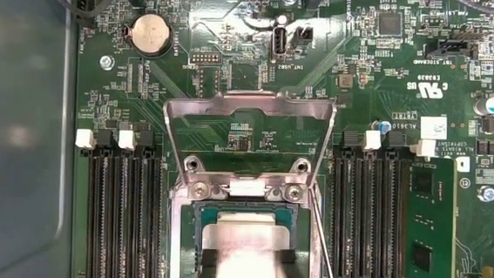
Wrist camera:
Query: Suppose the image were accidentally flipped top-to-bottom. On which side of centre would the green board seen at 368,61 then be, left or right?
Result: right
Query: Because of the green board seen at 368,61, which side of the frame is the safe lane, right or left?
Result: left
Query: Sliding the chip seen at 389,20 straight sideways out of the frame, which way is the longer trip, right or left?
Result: left
